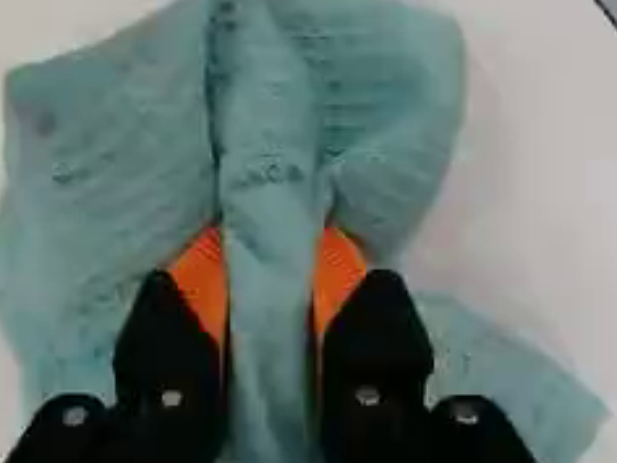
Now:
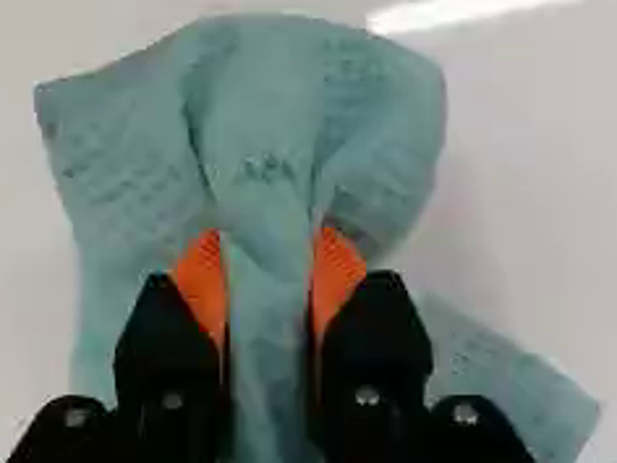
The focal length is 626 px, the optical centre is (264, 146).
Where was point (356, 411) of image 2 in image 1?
on the gripper
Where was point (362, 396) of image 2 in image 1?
on the gripper
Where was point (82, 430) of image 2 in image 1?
on the gripper
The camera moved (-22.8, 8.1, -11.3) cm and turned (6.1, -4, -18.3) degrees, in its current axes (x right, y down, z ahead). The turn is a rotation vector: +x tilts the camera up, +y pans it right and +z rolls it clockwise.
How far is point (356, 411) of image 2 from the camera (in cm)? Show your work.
Match in image 1: it moves with the camera, so can't triangulate
Depth ≈ 12.4 cm
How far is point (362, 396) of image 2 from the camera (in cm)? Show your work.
Match in image 1: it moves with the camera, so can't triangulate
Depth ≈ 12.7 cm
